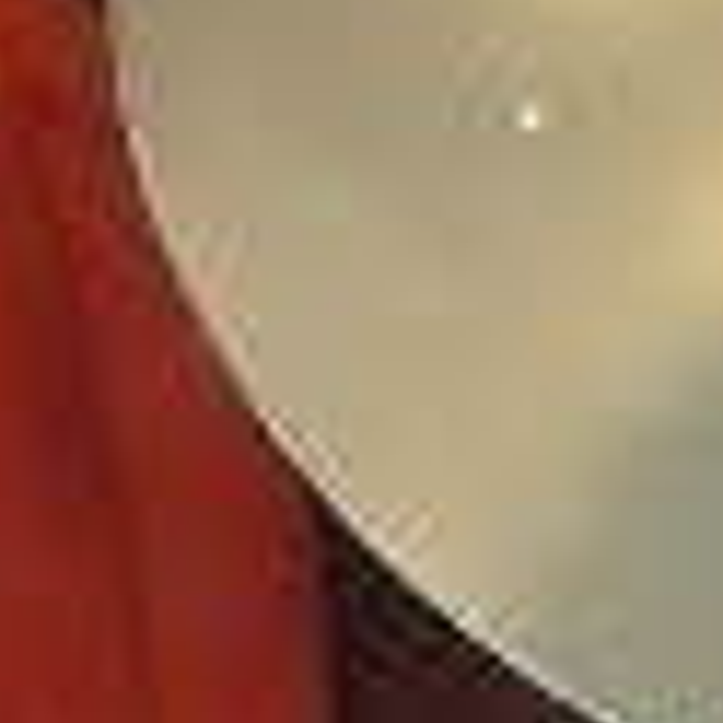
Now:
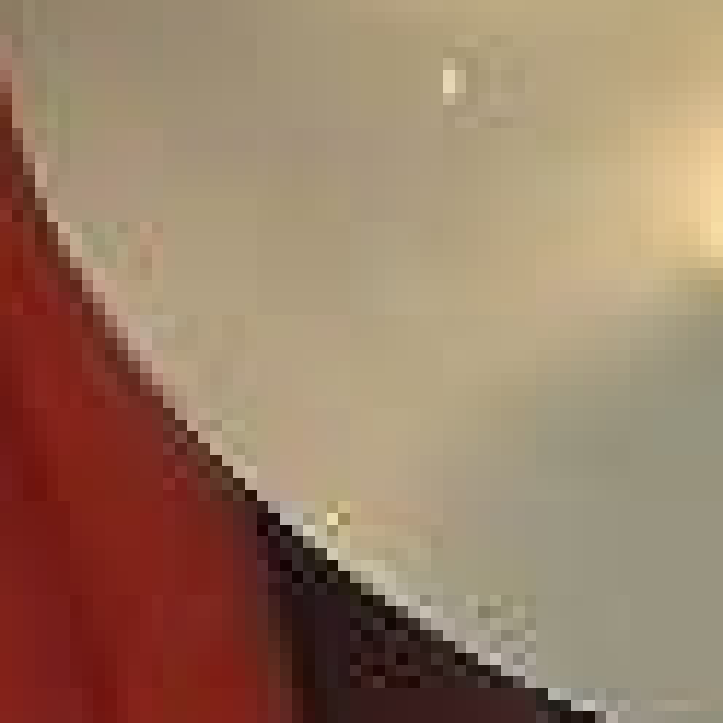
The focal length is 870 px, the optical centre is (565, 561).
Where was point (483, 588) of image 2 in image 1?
[519, 596]
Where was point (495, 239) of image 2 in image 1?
[566, 267]
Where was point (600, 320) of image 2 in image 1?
[656, 355]
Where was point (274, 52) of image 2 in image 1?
[375, 67]
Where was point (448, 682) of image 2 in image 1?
[479, 684]
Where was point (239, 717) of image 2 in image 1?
[271, 694]
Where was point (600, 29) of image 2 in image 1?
[685, 77]
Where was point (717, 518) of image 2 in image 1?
out of view
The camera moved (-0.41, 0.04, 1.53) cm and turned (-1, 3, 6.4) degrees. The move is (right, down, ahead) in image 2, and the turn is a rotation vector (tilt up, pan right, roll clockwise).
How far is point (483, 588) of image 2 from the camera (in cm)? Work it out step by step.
Match in image 1: (519, 596)
Lens distortion: small
Without the rotation = (519, 596) rotated by (1, -3, -6.4) degrees = (477, 588)
Shift in x = 477 - 483 = -6 px, too small to triangulate
Depth ≈ 31.1 cm
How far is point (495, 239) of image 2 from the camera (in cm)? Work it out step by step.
Match in image 1: (566, 267)
Lens distortion: too large to triangulate
Depth ≈ 28.7 cm
